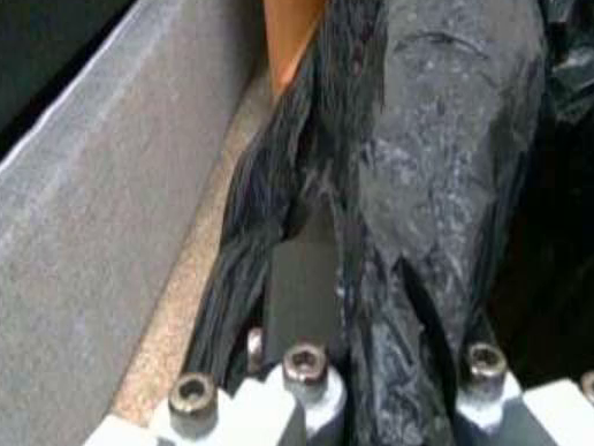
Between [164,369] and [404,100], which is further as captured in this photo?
[164,369]

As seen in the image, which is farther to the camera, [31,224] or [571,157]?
[31,224]

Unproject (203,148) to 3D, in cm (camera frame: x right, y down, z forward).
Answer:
(-10.5, -6.4, 64.0)

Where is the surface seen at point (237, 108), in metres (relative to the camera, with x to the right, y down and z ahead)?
(-0.077, -0.114, 0.752)

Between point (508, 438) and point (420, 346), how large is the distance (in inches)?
0.71

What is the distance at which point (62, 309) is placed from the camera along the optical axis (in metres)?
0.42

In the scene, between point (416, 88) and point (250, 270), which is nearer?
point (416, 88)

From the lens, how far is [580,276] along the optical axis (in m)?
0.20

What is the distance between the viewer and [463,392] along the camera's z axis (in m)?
0.10

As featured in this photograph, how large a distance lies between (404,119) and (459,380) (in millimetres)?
38

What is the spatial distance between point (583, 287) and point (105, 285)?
374 mm

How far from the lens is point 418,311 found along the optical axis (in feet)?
0.33

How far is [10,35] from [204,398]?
1.262ft

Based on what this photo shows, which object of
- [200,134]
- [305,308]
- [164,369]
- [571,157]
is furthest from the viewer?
[200,134]

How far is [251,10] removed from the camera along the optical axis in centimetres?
77.2

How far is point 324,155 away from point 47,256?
1.044 ft

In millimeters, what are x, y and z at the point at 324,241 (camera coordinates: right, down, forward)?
(6, 3, 123)

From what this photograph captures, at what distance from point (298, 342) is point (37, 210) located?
335mm

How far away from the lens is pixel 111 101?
18.40 inches

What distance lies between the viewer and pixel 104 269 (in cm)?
46.4

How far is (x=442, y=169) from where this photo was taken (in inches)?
4.14

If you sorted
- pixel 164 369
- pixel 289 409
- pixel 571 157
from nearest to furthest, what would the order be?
pixel 289 409 → pixel 571 157 → pixel 164 369

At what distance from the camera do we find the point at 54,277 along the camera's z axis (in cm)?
40.9
